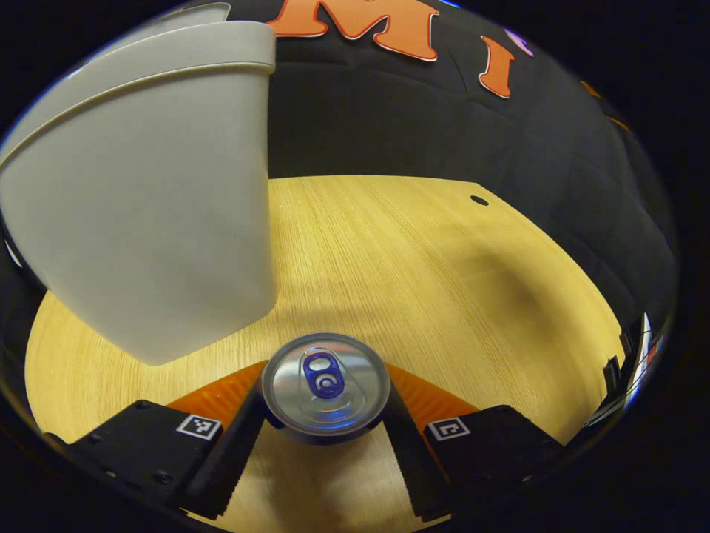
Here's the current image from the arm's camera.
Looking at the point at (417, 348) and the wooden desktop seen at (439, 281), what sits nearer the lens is the point at (417, 348).
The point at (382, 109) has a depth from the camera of 41.6cm.
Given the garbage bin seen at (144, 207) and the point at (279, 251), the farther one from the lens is the point at (279, 251).
